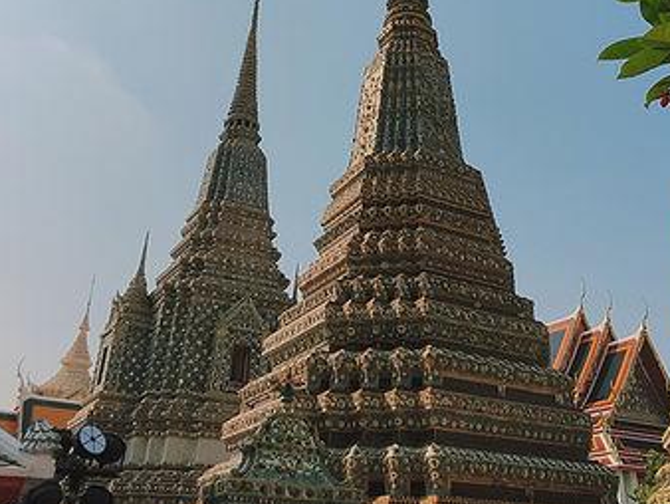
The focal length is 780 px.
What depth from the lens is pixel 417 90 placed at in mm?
17179

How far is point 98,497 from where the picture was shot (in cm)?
949

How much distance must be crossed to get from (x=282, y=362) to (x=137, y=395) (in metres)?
11.1

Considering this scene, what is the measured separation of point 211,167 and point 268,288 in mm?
5442

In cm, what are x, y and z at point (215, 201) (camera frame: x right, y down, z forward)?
(-396, -178, 2643)

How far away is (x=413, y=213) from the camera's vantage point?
49.5ft

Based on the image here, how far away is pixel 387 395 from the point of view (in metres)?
12.7

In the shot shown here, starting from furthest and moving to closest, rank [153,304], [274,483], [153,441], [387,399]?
[153,304], [153,441], [387,399], [274,483]

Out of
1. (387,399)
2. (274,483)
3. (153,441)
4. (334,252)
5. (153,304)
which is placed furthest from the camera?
(153,304)

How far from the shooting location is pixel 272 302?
984 inches

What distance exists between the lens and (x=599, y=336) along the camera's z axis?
25740 millimetres

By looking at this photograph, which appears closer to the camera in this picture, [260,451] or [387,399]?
[260,451]

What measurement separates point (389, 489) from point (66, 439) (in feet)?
15.1

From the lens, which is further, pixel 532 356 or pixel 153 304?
pixel 153 304

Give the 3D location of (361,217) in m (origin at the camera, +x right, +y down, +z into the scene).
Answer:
(0.57, -0.73, 15.45)

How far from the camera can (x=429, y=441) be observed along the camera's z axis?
12.3 meters

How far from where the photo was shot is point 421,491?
11804mm

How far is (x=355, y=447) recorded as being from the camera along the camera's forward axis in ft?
40.7

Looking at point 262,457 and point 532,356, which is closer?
point 262,457

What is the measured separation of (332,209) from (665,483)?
31.0 ft

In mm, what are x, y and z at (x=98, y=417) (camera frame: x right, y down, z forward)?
(-6880, 4744, 23963)

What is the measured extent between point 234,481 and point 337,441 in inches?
214

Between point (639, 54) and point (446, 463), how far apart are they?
1076cm
